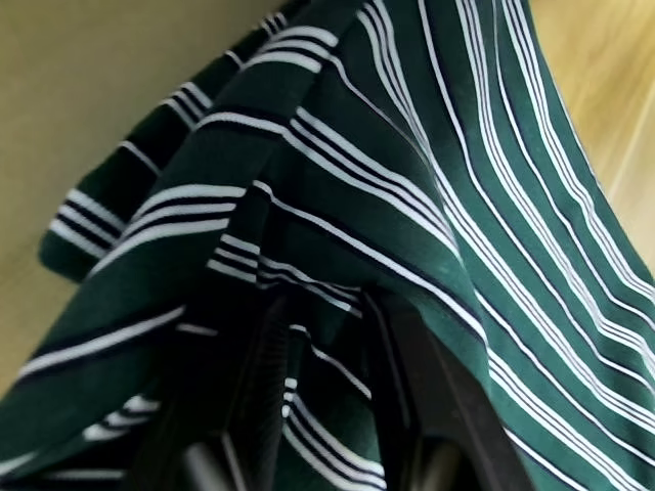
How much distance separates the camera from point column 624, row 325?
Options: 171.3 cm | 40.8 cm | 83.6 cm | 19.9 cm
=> 19.9 cm
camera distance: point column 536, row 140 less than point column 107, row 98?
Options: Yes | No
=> No
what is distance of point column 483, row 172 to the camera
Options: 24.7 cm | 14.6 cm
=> 14.6 cm
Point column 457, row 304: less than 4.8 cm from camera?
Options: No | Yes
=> No
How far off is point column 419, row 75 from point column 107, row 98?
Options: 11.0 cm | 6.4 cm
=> 11.0 cm
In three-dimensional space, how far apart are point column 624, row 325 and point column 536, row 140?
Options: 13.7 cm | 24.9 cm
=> 13.7 cm
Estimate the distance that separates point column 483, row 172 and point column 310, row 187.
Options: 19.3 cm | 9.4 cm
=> 9.4 cm
